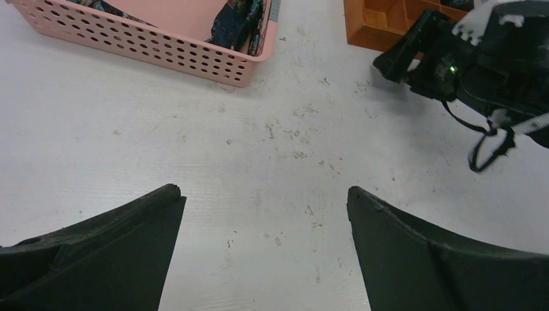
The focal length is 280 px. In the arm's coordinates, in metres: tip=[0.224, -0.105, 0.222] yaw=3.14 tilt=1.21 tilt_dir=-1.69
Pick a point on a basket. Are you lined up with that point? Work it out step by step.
Basket: at (168, 45)
Where the gripper would land if lowered straight down: (218, 223)
Error right in the picture ≈ -0.078 m
Error up in the picture ≈ 0.198 m
Picture right, in the arm's axes = (cos(yaw), sin(yaw)) = (cos(3.14), sin(3.14)) = (-1.000, 0.002)
Picture up, in the arm's axes = (-sin(yaw), cos(yaw)) = (-0.002, -1.000)
Move = error right × picture right + error up × picture up = -0.078 × (-1.000, 0.002) + 0.198 × (-0.002, -1.000) = (0.078, -0.198) m
Goal = tip + move = (0.224, -0.105) + (0.078, -0.198) = (0.302, -0.303) m
Length of the move = √(0.078² + (-0.198)²) = 0.213 m
Lined up (within 0.02 m)? 0.213 ≥ 0.02, so no
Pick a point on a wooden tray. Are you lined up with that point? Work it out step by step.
Wooden tray: at (384, 30)
Where the gripper would land if lowered straight down: (218, 223)
Error right in the picture ≈ 0.237 m
Error up in the picture ≈ 0.306 m
Picture right, in the arm's axes = (cos(yaw), sin(yaw)) = (cos(3.14), sin(3.14)) = (-1.000, 0.002)
Picture up, in the arm's axes = (-sin(yaw), cos(yaw)) = (-0.002, -1.000)
Move = error right × picture right + error up × picture up = 0.237 × (-1.000, 0.002) + 0.306 × (-0.002, -1.000) = (-0.238, -0.306) m
Goal = tip + move = (0.224, -0.105) + (-0.238, -0.306) = (-0.014, -0.411) m
Length of the move = √((-0.238)² + (-0.306)²) = 0.388 m
Lined up (within 0.02 m)? 0.388 ≥ 0.02, so no
